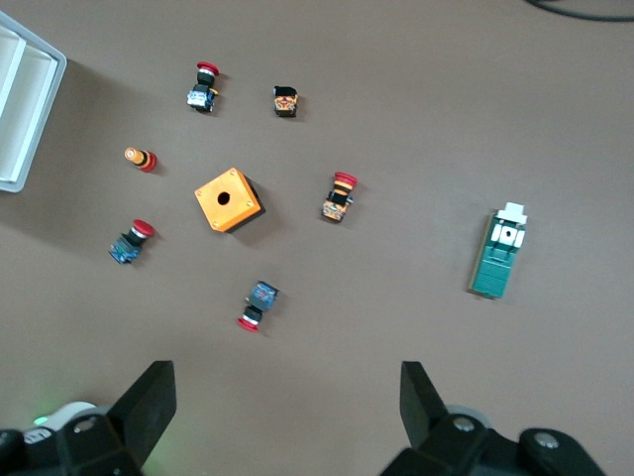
Operator: I'd like to know which is nearer the camera: the spot at pixel (220, 52) or the spot at pixel (578, 291).
Robot: The spot at pixel (578, 291) is closest.
Operator: Check which of the spot at pixel (573, 442) and the spot at pixel (38, 404) is farther from the camera.
Robot: The spot at pixel (38, 404), it's more distant.
Operator: Give me the range from the camera to the spot at pixel (547, 21). Answer in millimeters.
Robot: I'd estimate 603 millimeters.
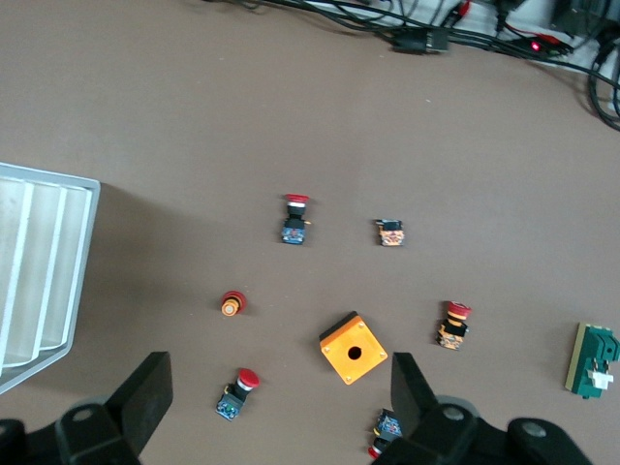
Operator: I'd like to know which is nearer the camera: the spot at pixel (3, 214) or the spot at pixel (529, 257).
Robot: The spot at pixel (3, 214) is closest.
Operator: Give me the range from the camera to the spot at pixel (356, 421). Answer in millimeters.
Robot: I'd estimate 646 millimeters.
